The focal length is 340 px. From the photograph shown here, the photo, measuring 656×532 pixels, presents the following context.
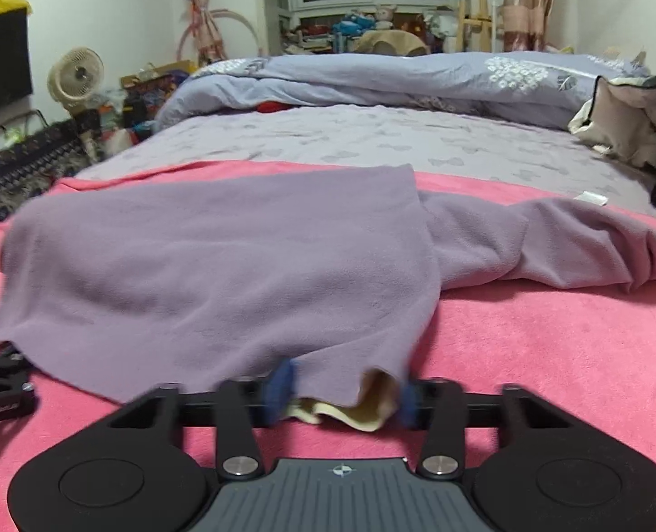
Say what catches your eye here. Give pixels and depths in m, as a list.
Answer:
- pink blanket (538, 344): 0.164 m

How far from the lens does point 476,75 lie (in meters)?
0.748

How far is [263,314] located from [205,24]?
266.1cm

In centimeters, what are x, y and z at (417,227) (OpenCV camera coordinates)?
(5.9, -2.6, 22.0)

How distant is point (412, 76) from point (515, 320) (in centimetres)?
83.2

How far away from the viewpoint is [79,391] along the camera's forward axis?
14.0 cm

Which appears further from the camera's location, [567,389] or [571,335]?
[571,335]

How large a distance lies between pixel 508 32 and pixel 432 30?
57.0 centimetres

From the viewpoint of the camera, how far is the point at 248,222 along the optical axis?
264 mm

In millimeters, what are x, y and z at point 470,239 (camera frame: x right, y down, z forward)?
(93, -18, 209)

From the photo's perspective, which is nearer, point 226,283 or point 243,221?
point 226,283

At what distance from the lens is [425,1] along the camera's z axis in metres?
2.164

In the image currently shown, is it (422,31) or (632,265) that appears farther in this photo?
(422,31)

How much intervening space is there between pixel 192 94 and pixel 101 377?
3.333 ft

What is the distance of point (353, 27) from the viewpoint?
7.719ft

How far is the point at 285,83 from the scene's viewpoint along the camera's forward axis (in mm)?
882

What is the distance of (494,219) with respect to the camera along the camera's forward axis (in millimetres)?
213

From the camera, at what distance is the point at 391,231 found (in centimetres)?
22.6
